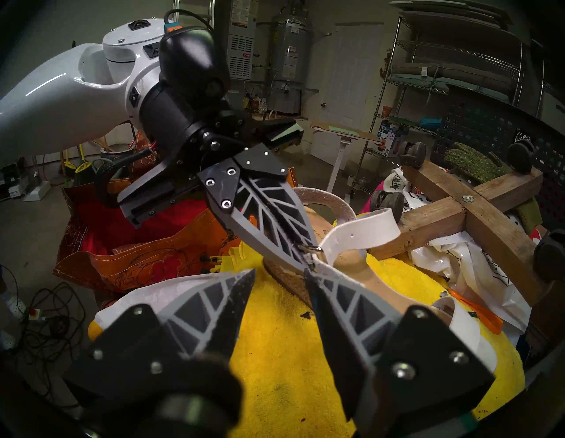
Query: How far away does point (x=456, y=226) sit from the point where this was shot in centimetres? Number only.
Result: 26.8
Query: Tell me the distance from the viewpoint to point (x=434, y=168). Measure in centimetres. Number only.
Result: 34.8
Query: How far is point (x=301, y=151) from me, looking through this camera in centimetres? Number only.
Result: 346.5
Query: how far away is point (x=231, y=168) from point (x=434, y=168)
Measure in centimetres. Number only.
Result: 36.6
